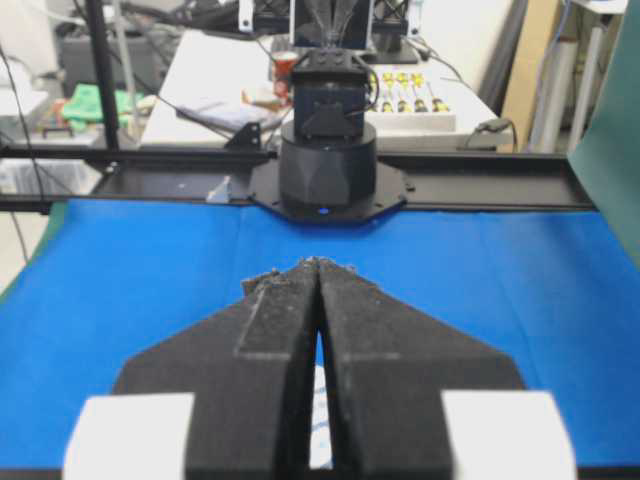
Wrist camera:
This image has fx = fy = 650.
Query: Say how far the table seen at [462, 92] is from the spot at pixel [188, 163]. Use a full sentence. It may not be in the frame, in which case answer 'N/A'.
Result: The direct distance between the table seen at [462, 92] and the spot at pixel [188, 163] works out to 64.6 centimetres.
